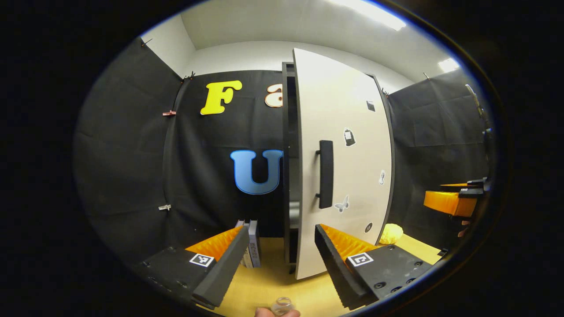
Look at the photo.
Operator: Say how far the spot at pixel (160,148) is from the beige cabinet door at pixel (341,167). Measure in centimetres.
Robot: 100.7 cm.
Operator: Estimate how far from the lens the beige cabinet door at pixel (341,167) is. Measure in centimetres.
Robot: 30.3 cm.
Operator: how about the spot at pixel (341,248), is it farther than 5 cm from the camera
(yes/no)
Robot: Yes.
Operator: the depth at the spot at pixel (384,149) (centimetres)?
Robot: 36.0 cm.
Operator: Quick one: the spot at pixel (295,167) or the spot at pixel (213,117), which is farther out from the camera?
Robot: The spot at pixel (213,117).
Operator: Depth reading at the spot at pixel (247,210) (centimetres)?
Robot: 81.9 cm.
